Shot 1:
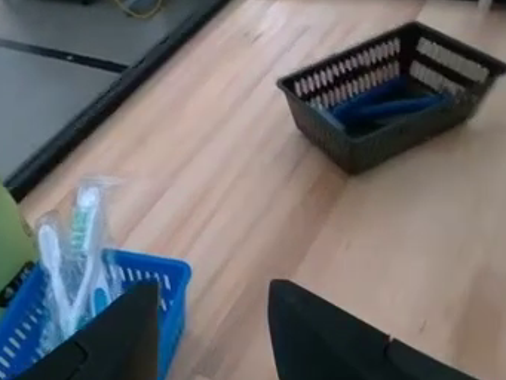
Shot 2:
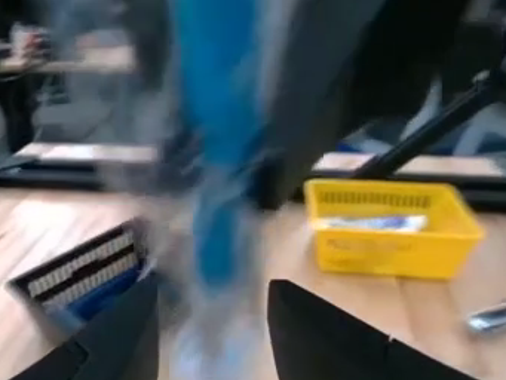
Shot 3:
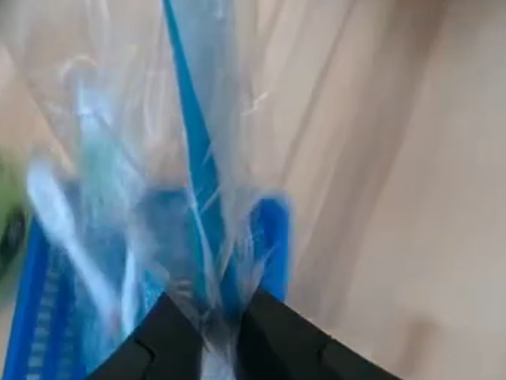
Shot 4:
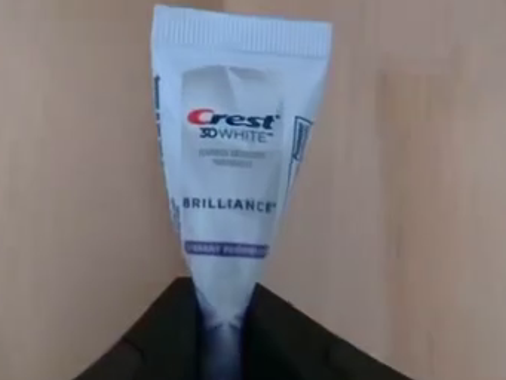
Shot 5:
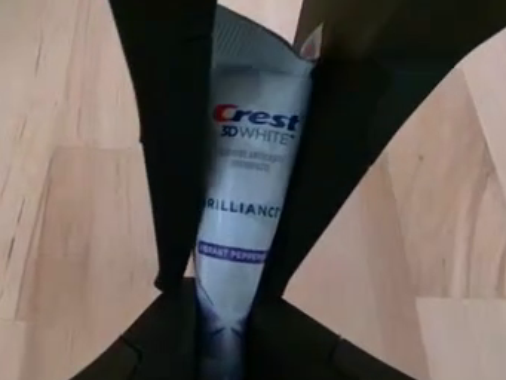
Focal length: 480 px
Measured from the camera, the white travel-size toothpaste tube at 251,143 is 9 centimetres away.
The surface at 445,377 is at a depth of 17 centimetres.
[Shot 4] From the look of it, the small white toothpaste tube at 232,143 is 9 centimetres from the camera.
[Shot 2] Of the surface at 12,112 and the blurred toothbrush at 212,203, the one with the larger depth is the surface at 12,112.
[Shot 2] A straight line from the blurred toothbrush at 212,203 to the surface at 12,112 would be 233 centimetres long.
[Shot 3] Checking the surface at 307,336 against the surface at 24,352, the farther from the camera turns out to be the surface at 24,352.
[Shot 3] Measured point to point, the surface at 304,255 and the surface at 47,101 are 18 centimetres apart.
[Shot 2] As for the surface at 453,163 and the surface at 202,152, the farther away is the surface at 453,163.
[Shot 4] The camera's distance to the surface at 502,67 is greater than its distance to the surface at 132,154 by 4 centimetres.
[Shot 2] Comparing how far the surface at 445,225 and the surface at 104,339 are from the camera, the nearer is the surface at 104,339.
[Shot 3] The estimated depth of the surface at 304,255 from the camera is 25 centimetres.
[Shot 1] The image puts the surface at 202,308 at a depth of 35 centimetres.
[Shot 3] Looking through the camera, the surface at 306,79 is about 28 centimetres away.
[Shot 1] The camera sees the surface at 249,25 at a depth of 64 centimetres.
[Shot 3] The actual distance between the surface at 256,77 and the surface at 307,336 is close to 23 centimetres.
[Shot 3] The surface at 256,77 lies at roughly 29 centimetres from the camera.
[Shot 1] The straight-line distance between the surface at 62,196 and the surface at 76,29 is 267 centimetres.
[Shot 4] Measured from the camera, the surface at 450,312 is 14 centimetres away.
